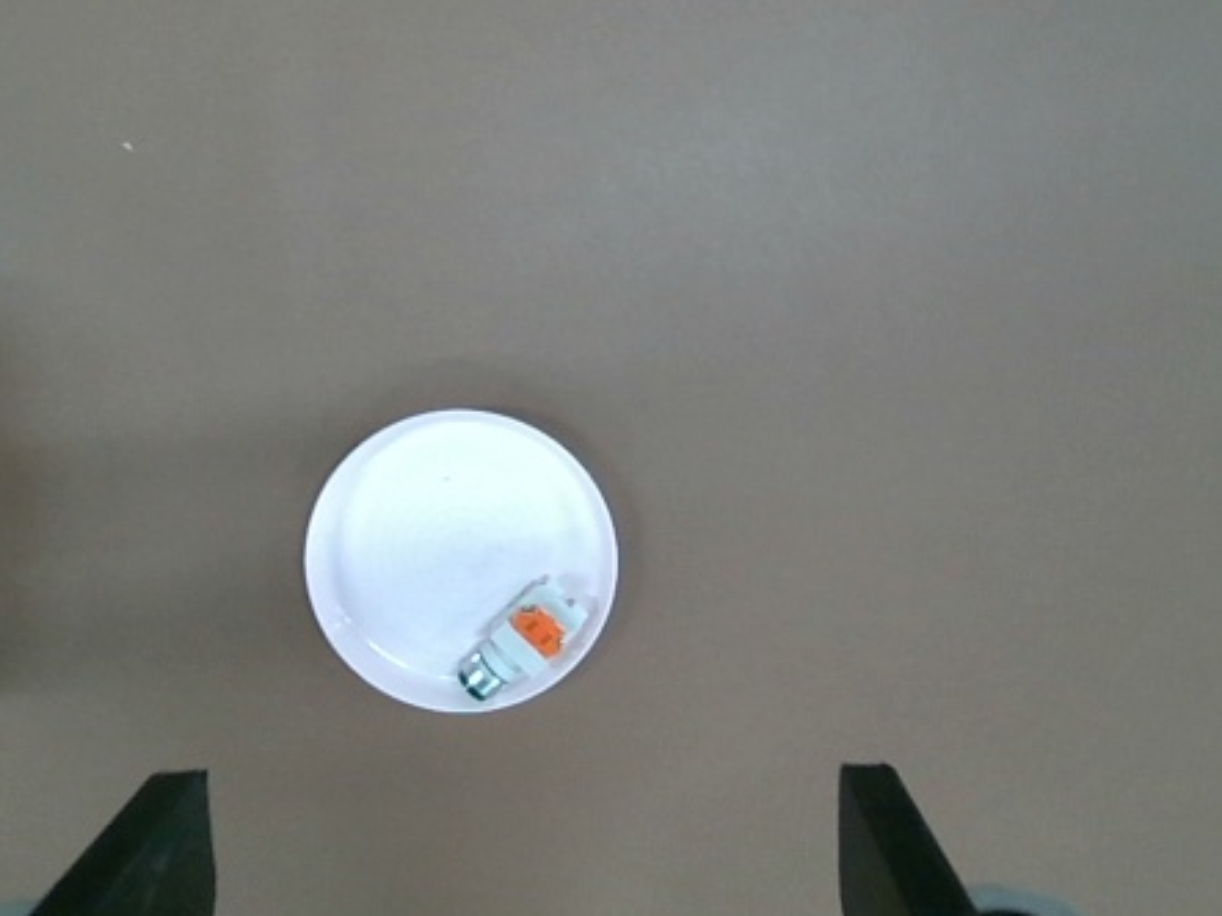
### Looking at the picture, what's the actual width of the plate at (459, 533)? I need it in mm.
186mm

### Please report the distance between the lens and the plate at (459, 533). I need it in mm.
641mm

